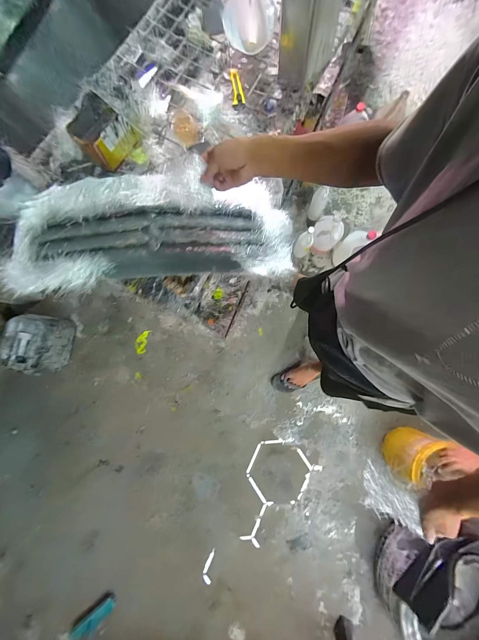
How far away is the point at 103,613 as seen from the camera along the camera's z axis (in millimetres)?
1172

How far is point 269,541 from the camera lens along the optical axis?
1221 millimetres

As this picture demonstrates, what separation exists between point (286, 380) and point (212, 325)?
20.69 inches

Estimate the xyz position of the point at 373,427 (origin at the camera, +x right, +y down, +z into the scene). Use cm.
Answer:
(71.0, 57.2, 125.7)

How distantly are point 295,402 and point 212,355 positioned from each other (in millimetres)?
531

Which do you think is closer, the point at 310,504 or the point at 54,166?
the point at 54,166

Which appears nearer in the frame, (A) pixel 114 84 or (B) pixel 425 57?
(A) pixel 114 84

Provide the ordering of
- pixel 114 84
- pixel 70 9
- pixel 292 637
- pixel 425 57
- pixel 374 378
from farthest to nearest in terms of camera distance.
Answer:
pixel 425 57 → pixel 292 637 → pixel 70 9 → pixel 114 84 → pixel 374 378

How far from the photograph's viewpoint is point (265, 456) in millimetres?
1280

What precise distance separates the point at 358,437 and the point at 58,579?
5.645 ft

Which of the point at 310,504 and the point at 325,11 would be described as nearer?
the point at 325,11

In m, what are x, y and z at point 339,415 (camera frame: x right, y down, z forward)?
(0.539, 0.512, 1.268)

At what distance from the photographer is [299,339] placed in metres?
1.375

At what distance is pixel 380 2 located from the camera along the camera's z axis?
1.523 m

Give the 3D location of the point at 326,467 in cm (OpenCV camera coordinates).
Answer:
(46.8, 79.6, 127.8)

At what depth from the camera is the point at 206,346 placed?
4.447 feet

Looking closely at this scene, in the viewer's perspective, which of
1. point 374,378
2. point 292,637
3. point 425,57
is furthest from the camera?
point 425,57

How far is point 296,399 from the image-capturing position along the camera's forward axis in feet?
4.314

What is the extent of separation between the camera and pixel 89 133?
588 mm

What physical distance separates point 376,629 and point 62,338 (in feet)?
7.122

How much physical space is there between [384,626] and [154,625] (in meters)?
1.146

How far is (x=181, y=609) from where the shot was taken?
1175 millimetres

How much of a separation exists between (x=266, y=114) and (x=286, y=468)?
1.533 m
